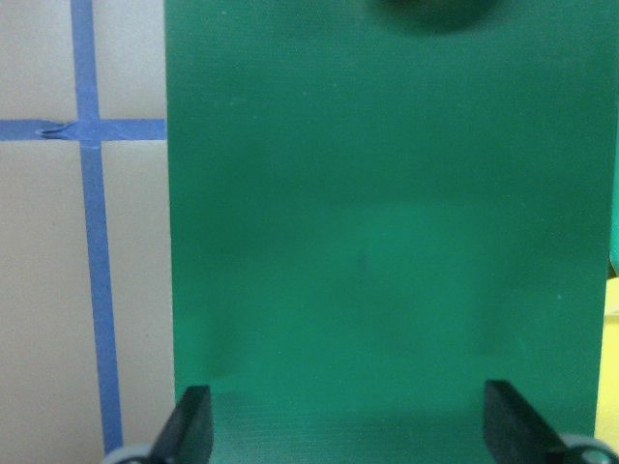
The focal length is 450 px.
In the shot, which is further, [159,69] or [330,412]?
[159,69]

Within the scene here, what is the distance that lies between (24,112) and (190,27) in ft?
0.40

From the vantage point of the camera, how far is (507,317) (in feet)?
0.51

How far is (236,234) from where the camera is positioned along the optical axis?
150 mm

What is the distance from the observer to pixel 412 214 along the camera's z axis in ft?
0.49

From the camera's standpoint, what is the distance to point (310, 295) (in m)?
0.15

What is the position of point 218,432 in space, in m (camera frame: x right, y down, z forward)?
(-0.032, 0.070, 0.156)

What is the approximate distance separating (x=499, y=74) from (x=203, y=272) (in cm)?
11.7

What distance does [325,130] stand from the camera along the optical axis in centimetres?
14.7

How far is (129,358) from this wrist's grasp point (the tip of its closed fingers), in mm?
124

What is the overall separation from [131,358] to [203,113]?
0.467 ft

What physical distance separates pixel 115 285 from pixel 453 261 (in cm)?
16.3

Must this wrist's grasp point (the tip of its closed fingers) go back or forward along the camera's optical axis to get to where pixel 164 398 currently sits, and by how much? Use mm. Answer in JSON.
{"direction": "forward", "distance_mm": 70}

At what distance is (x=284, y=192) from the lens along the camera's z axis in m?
0.15

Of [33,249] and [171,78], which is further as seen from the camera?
[33,249]

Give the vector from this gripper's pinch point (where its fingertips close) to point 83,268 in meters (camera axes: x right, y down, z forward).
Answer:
(-0.124, -0.040, 0.062)

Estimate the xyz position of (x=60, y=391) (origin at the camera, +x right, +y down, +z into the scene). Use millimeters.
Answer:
(-128, 82, 229)

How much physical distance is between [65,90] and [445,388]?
21.2 cm

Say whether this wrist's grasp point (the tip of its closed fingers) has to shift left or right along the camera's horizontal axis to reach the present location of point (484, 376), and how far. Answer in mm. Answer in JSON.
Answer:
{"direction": "right", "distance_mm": 48}

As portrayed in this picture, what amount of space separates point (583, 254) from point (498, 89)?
63mm

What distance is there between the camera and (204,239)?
15.0cm

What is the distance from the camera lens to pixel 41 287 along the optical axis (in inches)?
8.79

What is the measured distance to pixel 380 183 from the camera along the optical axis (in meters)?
0.15

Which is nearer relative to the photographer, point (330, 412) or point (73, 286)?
point (330, 412)

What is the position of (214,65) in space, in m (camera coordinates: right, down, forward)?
(-0.031, -0.054, 0.144)
